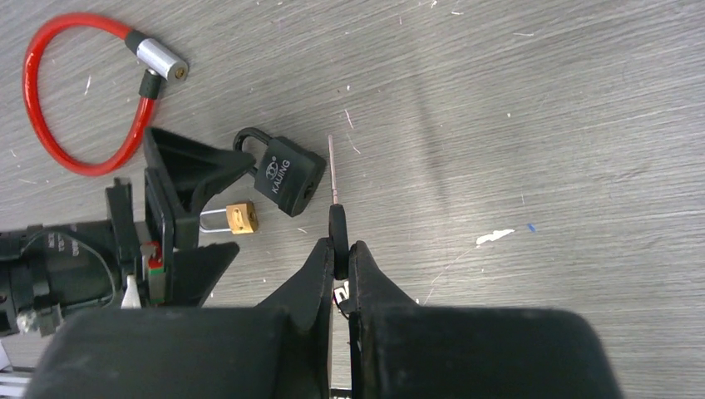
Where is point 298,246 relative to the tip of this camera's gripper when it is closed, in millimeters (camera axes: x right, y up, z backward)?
(-45, -23, -200)

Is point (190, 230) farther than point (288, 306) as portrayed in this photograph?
Yes

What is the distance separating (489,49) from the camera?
251mm

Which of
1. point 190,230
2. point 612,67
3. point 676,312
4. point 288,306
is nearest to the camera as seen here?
point 288,306

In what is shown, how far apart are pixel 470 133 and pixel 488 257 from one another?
10.0 centimetres

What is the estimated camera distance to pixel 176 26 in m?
0.336

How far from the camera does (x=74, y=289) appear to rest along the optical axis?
195 mm

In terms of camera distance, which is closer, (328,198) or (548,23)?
(548,23)

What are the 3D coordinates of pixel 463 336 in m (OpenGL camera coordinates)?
(0.010, -0.012, -0.033)

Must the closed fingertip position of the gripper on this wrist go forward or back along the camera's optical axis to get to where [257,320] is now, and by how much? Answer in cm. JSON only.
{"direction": "back", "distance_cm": 11.6}

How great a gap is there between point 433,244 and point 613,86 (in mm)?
166

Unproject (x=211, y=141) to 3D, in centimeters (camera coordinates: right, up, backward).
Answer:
(-13.5, 6.2, -35.5)

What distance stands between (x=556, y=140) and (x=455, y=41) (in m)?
0.100

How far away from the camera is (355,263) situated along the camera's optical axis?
11.3cm

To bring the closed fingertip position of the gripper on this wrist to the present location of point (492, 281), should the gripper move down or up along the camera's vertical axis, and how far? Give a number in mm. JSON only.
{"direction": "down", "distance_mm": 45}

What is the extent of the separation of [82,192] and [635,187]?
0.563 metres

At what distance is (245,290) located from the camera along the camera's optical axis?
388mm

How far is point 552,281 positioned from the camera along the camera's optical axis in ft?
0.902

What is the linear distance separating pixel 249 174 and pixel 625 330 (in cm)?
32.9

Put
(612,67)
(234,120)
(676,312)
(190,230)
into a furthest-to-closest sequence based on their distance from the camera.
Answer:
(234,120) → (676,312) → (612,67) → (190,230)

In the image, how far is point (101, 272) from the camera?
0.661 feet

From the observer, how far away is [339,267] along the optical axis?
108 millimetres

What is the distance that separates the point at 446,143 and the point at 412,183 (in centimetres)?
4.1

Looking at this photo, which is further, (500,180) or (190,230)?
(500,180)

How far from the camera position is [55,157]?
0.431 meters

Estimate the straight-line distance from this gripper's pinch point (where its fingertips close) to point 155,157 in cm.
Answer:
13.4

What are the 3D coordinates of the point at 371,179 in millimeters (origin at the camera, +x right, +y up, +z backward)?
(20, 21, -306)
